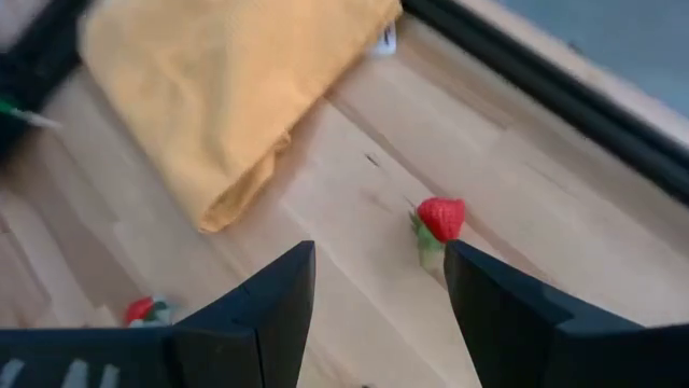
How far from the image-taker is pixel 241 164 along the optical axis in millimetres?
259

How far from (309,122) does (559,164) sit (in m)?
0.186

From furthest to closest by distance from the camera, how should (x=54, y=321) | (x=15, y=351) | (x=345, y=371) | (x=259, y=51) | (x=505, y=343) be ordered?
(x=54, y=321) → (x=259, y=51) → (x=345, y=371) → (x=505, y=343) → (x=15, y=351)

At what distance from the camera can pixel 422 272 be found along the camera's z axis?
0.804ft

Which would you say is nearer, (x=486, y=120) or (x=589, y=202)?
(x=589, y=202)

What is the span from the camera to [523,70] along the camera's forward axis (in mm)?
246

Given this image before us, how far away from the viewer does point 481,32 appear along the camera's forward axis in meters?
0.257

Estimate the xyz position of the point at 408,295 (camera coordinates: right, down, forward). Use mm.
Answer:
(41, 70, 245)

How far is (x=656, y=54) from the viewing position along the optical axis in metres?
0.226

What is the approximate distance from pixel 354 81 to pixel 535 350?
0.253m

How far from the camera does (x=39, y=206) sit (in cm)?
34.8

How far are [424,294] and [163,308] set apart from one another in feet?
0.680

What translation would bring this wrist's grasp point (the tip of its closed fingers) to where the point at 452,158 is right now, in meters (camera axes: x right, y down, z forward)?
(0.063, -0.045, 0.144)

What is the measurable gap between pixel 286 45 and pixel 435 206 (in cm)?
16.8

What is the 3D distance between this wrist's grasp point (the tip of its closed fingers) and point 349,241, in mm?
154

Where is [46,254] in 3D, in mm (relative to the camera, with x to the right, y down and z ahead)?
(-294, 57, 334)

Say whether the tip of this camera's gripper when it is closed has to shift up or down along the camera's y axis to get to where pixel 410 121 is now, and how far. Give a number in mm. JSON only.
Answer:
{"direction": "up", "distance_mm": 75}

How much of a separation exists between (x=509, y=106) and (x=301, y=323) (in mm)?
227

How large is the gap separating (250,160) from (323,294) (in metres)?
0.114

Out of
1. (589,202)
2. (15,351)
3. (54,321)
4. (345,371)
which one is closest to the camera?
(15,351)

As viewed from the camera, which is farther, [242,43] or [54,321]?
[54,321]

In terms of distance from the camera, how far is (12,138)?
1.186 ft

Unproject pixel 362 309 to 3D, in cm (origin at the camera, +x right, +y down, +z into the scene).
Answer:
(0.8, 8.2, 25.1)

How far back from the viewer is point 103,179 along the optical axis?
0.333m

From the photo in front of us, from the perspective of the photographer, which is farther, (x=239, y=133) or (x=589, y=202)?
(x=239, y=133)

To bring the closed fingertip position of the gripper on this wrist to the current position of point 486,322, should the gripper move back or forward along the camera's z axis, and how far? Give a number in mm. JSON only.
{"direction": "back", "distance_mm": 30}

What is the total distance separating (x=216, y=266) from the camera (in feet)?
0.936
